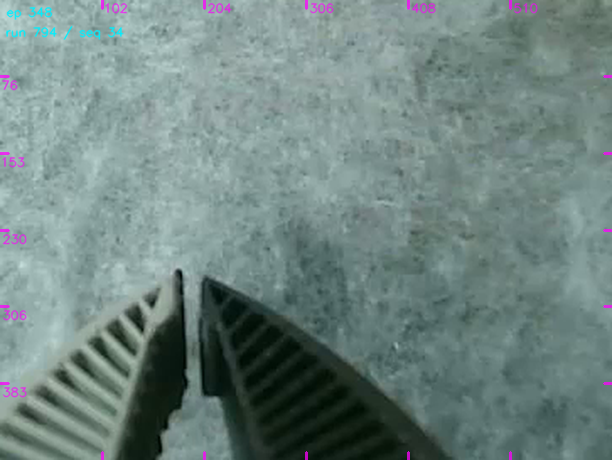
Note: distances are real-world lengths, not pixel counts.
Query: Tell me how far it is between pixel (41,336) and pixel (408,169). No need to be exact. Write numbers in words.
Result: Eighty-two millimetres.
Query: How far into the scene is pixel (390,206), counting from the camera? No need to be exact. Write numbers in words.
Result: One hundred fifty-five millimetres.
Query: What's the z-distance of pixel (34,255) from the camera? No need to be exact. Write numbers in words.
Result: One hundred fifty-five millimetres.
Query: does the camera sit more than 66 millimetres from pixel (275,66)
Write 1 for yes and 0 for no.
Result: 1
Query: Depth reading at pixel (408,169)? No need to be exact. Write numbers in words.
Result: One hundred fifty-six millimetres.
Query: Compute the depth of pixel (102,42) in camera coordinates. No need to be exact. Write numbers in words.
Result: One hundred sixty-three millimetres.
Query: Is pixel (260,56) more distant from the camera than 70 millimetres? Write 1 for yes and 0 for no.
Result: 1
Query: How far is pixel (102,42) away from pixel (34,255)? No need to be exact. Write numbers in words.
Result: Forty-eight millimetres.
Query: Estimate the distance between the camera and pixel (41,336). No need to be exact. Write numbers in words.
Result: One hundred fifty-one millimetres.
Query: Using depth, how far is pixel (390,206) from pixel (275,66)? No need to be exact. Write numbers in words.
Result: Thirty-nine millimetres.
